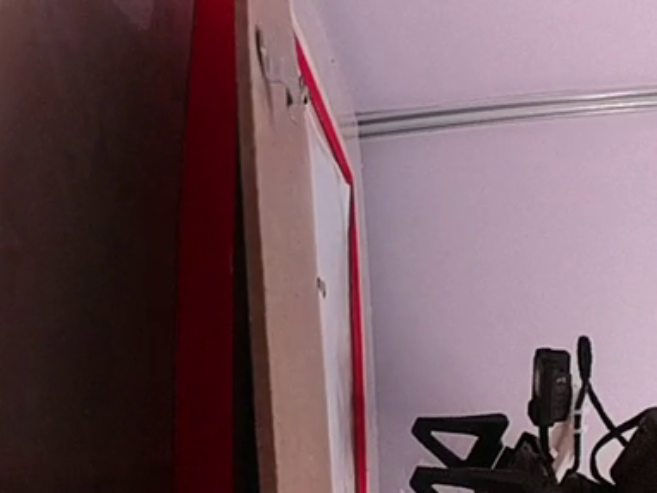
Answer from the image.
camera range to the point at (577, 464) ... 40.0 cm
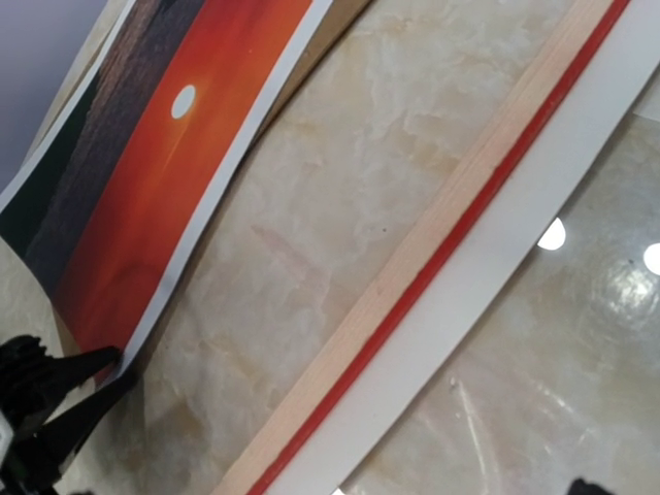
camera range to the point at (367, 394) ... 21.6 cm
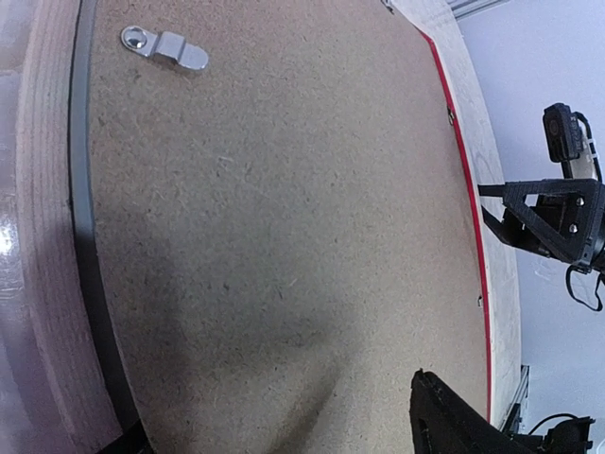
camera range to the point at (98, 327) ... 7.4 cm
